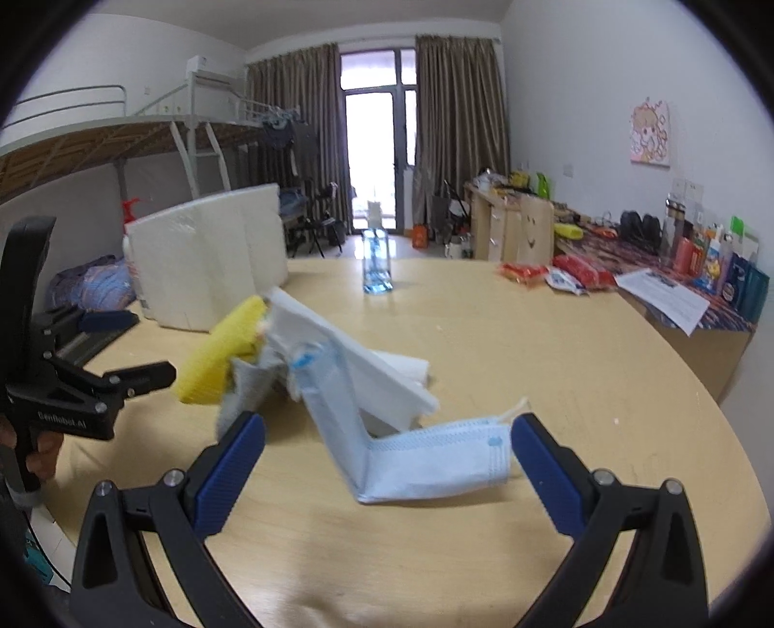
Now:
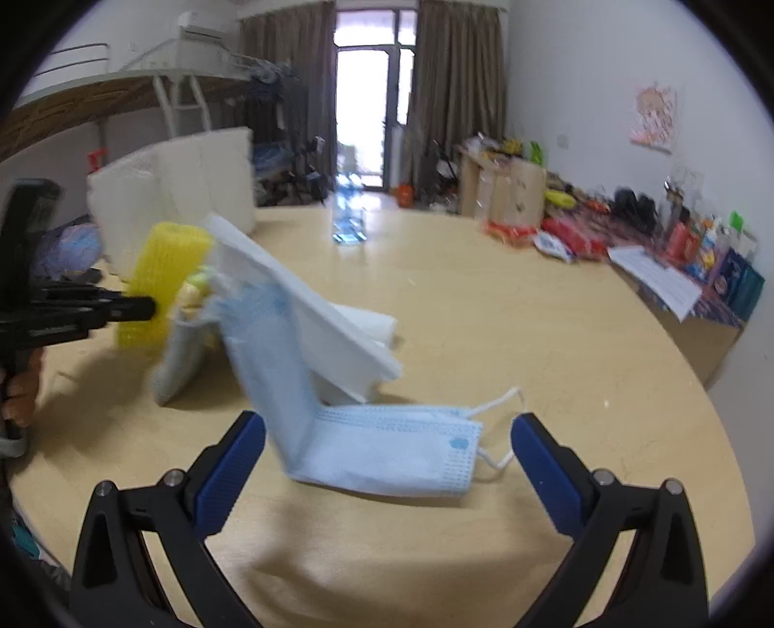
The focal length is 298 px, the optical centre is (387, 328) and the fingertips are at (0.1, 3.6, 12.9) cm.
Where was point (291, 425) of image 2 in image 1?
[355, 456]
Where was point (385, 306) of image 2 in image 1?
[418, 351]
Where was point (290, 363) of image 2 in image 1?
[349, 406]
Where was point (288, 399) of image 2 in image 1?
[351, 436]
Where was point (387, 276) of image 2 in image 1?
[416, 323]
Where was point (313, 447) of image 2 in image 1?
[372, 472]
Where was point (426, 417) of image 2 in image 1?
[464, 429]
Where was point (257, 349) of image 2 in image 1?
[326, 397]
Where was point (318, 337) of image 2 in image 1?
[366, 382]
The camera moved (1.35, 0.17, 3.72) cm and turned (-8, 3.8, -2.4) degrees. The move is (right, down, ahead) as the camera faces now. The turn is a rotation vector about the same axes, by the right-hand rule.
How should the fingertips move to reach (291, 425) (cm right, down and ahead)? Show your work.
Same point in image 1: (355, 456)
Lens distortion: too large to triangulate
Depth ≈ 14.1 cm
Right of the camera ≈ -4.9 cm
Down from the camera ≈ 4.9 cm
Offset = (right, down, depth) - fingertips = (-4.9, 4.9, 14.1) - (0.1, 3.6, 12.9) = (-5.0, 1.3, 1.2) cm
Between the fingers? maybe
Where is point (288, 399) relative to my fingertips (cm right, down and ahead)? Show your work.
Same point in image 1: (351, 436)
Lens distortion: too large to triangulate
Depth ≈ 14.0 cm
Right of the camera ≈ -4.9 cm
Down from the camera ≈ 3.6 cm
Offset = (right, down, depth) - fingertips = (-4.9, 3.6, 14.0) - (0.1, 3.6, 12.9) = (-5.0, 0.0, 1.1) cm
Between the fingers? no
